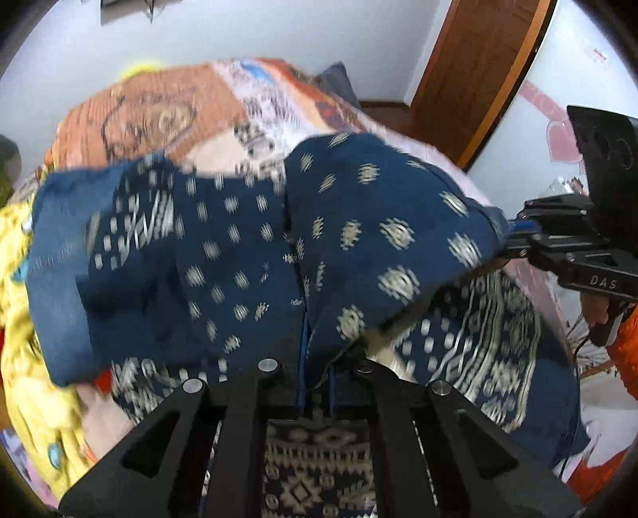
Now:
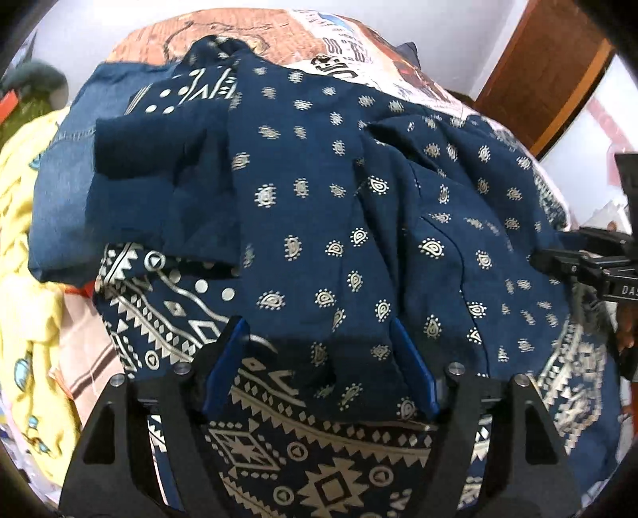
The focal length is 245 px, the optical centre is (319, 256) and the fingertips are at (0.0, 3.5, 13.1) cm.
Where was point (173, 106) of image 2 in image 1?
[124, 239]
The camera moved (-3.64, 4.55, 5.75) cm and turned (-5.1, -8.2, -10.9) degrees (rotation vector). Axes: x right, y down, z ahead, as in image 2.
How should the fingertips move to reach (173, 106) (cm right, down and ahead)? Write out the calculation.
In image 1: (124, 239)
Lens distortion: too large to triangulate
Depth by eye ≈ 12.5 cm
Right of the camera ≈ -10.2 cm
Down from the camera ≈ -10.5 cm
From the fingertips = (right, down, depth) - fingertips = (-10.2, -10.5, 12.5) - (0.0, 3.5, 13.1) = (-10.2, -14.0, -0.6) cm
Is that point where the fingertips would close? no
